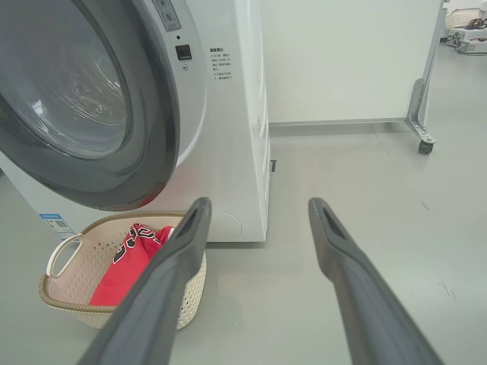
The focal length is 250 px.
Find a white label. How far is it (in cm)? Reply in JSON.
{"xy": [53, 219], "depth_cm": 64.4}
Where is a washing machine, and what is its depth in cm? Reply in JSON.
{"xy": [163, 107], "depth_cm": 31.1}
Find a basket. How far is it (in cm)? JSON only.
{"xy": [66, 288], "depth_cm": 48.3}
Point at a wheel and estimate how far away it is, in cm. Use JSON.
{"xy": [424, 146], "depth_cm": 89.7}
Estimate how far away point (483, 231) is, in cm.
60.9
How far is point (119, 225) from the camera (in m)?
0.593
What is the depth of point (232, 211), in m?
0.574
